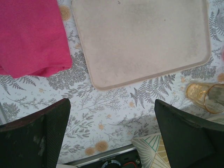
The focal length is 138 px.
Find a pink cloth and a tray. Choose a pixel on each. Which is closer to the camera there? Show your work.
Pink cloth: at (31, 35), depth ≈ 31.4 cm
Tray: at (147, 42), depth ≈ 39.9 cm
Depths: 31.4 < 39.9
Answer: pink cloth
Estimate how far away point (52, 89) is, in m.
0.387
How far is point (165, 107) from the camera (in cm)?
11.8
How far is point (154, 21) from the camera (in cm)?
39.2
